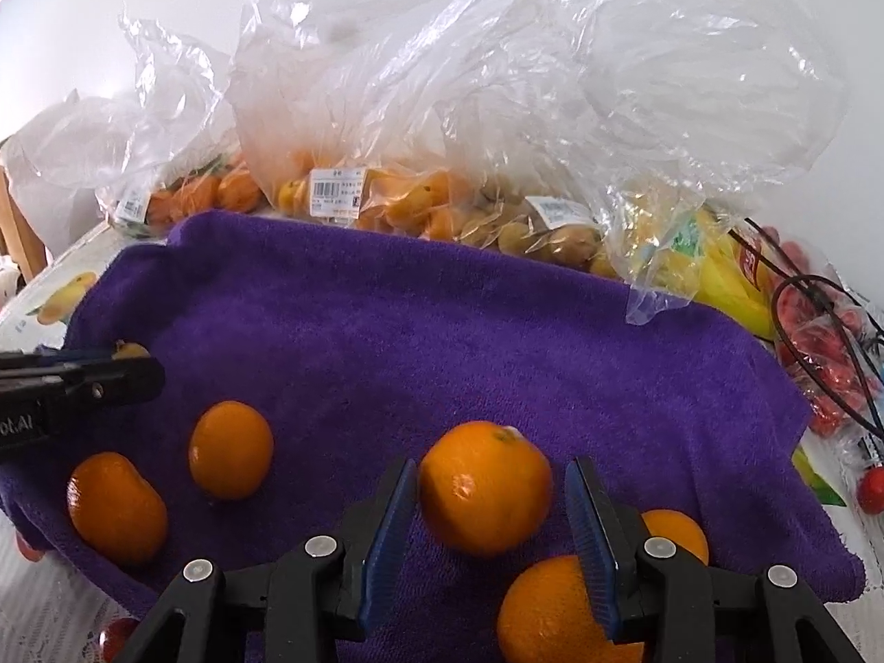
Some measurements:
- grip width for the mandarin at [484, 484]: 4.0 cm
